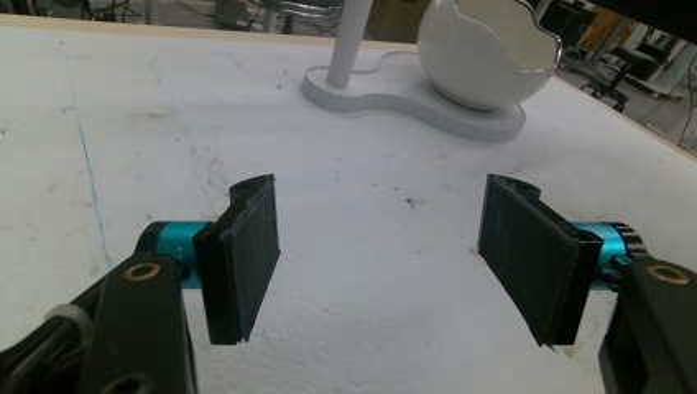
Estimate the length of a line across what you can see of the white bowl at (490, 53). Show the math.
Actual size ≈ 13.6 cm
Edges: (420, 54), (559, 54)
Apparent size = 559 − 420 = 139 px
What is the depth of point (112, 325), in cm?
5.5
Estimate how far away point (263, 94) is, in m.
0.292
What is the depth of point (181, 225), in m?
0.082
